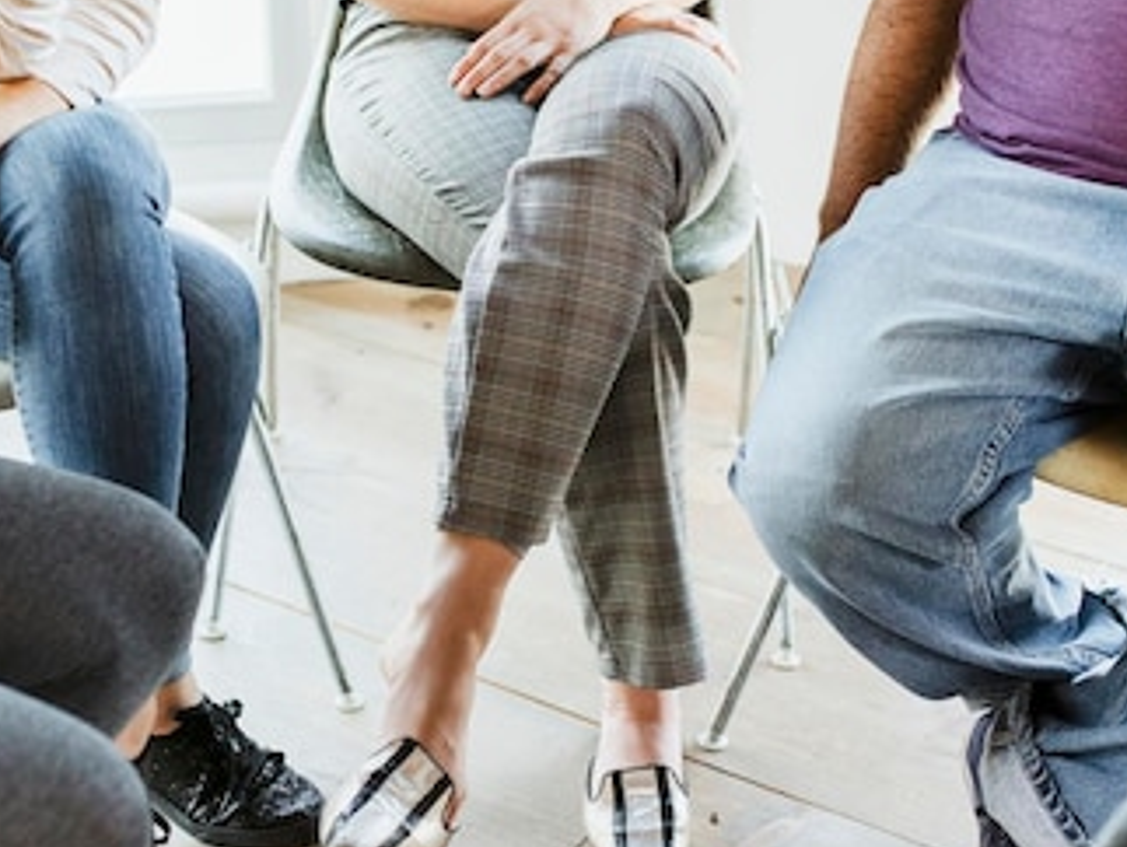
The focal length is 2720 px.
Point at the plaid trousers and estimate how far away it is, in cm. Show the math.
Location: (558, 299)
Opposite edges: (460, 33), (649, 684)
Size in pixels = √((649 - 460)² + (684 - 33)²) = 678 px
Real size ≈ 58.4 cm
Depth = focal length × real size / size in pixels = 2720 × 58.4 / 678 = 234.3 cm
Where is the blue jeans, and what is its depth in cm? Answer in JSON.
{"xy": [964, 442], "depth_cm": 224.9}
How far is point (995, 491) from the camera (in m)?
2.27
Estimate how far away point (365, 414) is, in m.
3.29
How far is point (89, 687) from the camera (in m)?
1.95
